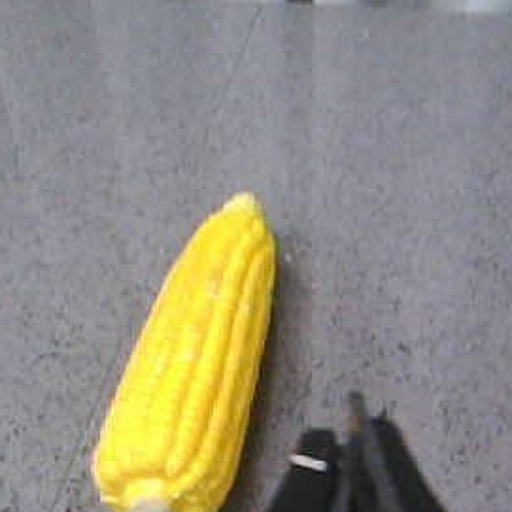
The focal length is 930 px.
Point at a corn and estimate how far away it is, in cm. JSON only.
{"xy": [176, 424], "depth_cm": 31.2}
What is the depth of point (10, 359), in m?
0.399
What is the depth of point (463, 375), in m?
0.399
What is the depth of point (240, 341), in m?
0.354
